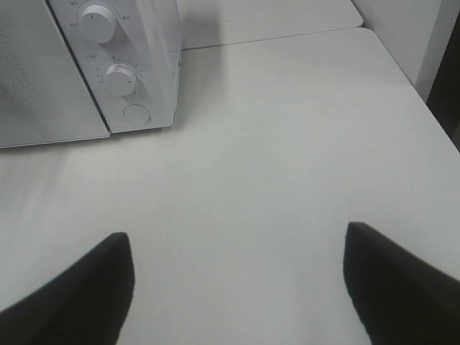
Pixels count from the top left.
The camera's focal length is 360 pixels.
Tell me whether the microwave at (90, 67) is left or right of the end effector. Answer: Left.
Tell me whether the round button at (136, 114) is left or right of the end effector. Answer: Left.
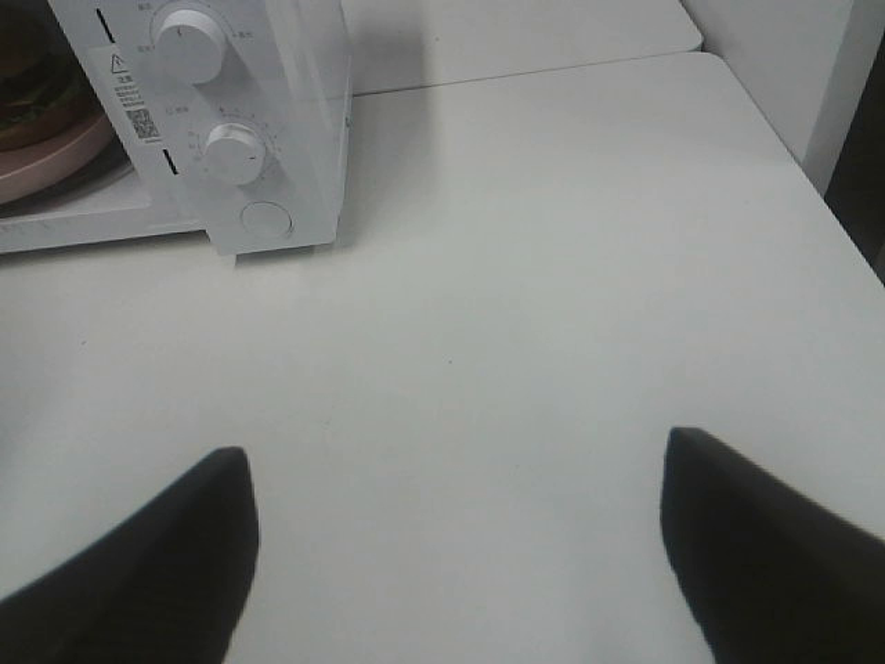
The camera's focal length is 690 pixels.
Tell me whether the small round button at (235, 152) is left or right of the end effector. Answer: Left.
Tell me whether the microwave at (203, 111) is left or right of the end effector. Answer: Left.
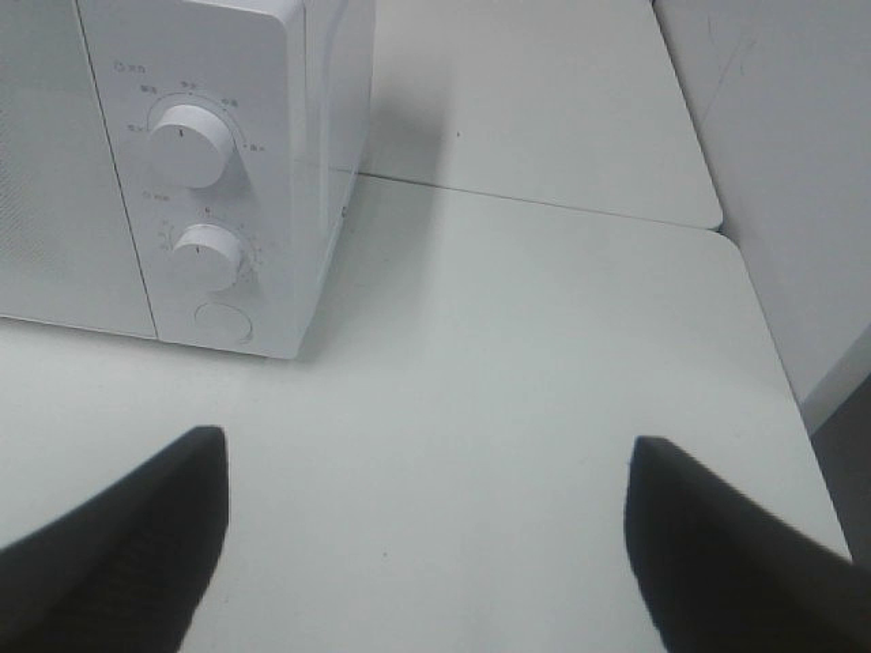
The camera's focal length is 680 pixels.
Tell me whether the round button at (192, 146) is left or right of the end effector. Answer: Left.
